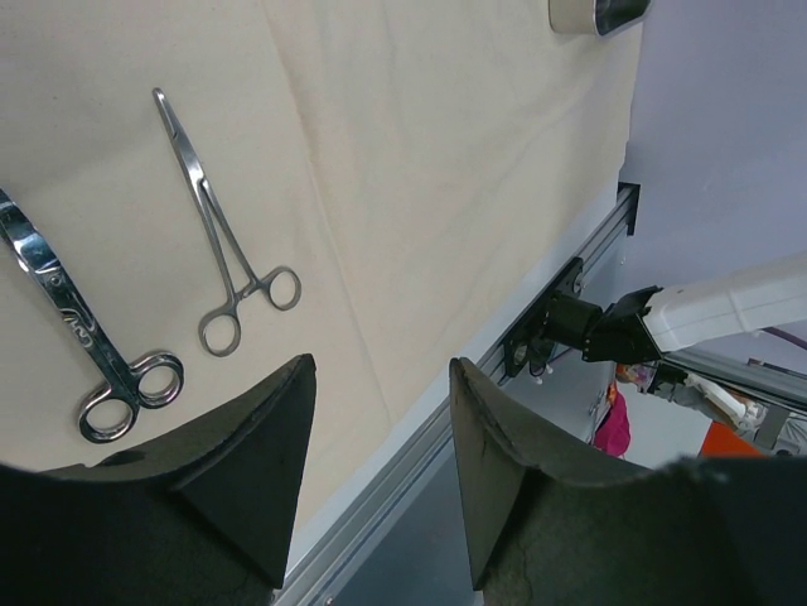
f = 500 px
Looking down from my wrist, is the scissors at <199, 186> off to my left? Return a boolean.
true

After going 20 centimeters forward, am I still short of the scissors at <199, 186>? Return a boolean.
false

